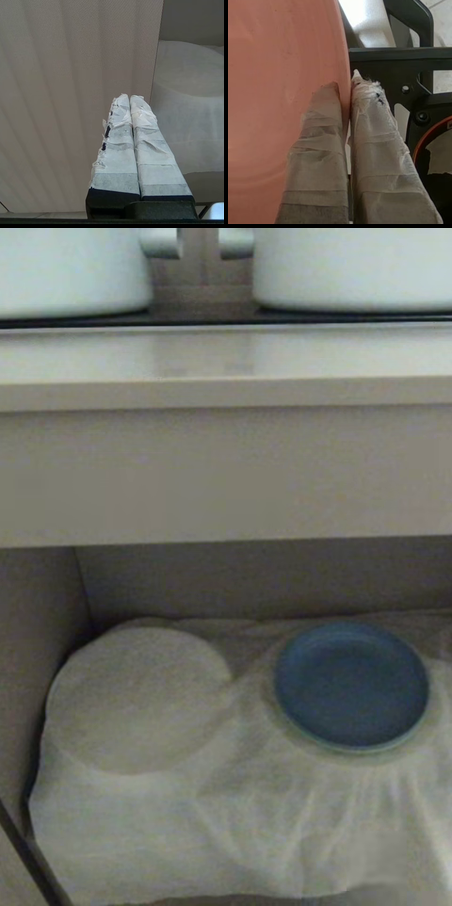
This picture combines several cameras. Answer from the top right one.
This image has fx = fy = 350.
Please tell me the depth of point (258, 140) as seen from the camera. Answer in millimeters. 200 mm, roughly.
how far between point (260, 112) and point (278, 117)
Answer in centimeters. 1.3 cm or so.
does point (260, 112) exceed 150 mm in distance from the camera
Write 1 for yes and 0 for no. 1
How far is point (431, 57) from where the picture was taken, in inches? Close to 9.3 in.
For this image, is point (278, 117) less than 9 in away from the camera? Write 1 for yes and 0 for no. 1
